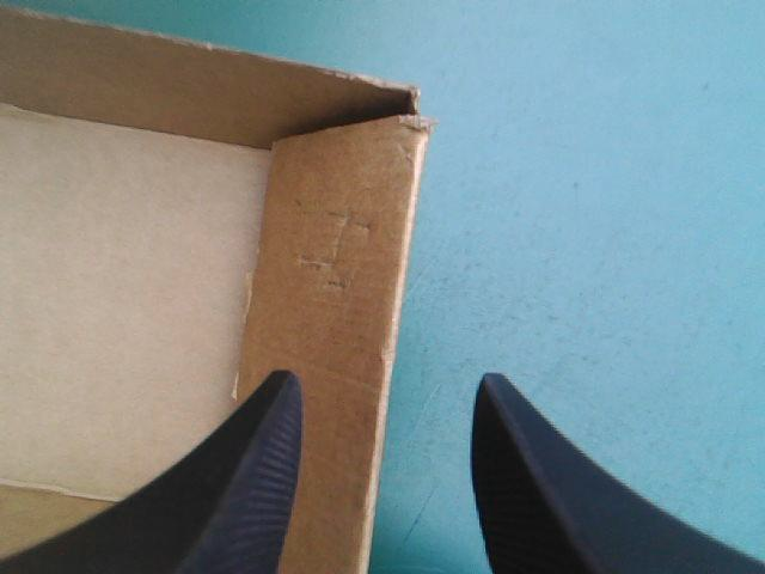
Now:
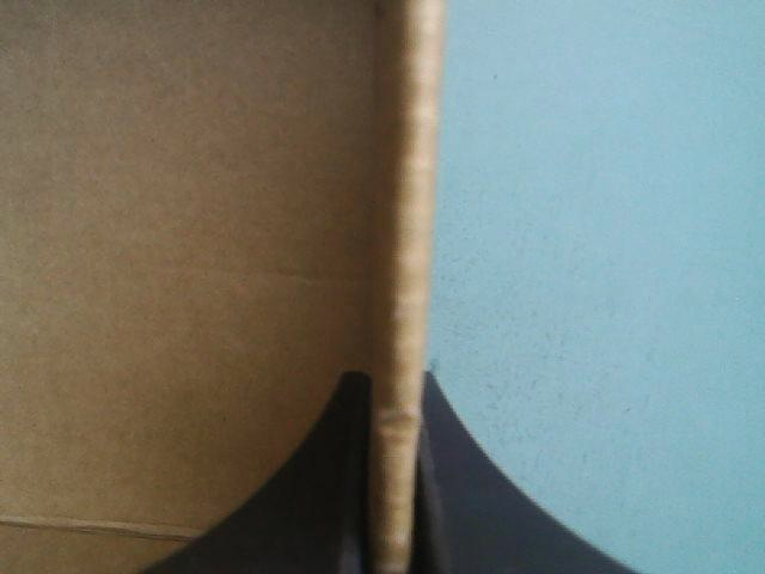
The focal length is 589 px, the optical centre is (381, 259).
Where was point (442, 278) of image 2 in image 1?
[582, 357]
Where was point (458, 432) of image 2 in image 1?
on the gripper
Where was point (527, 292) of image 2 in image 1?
[692, 393]
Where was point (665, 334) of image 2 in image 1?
out of view
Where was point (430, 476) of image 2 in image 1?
on the gripper
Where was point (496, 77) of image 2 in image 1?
[704, 87]
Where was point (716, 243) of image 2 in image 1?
out of view
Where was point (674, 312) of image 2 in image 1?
out of view
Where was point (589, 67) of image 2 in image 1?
out of view
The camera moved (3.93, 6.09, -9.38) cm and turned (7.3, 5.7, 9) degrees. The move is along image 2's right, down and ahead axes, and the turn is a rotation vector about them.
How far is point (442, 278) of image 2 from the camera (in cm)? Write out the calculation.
Match in image 1: (582, 357)
Lens distortion: small
Without the rotation = (582, 357) rotated by (-7.3, -5.7, -9) degrees = (541, 403)
Parallax in y = 403 − 278 = 125 px
Pixels from centre = 403 − 259 = 144 px
Depth = (focal length × move down − pixels from centre × move ahead) / parallax = (589 × 6.09 − 144 × (-9.38)) / 125 = (3587.01 − (-1350.72)) / 125 = 4937.73 / 125 = 39.5 cm
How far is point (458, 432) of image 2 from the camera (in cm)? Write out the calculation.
Match in image 1: it moves with the camera, so can't triangulate
Depth ≈ 9.3 cm
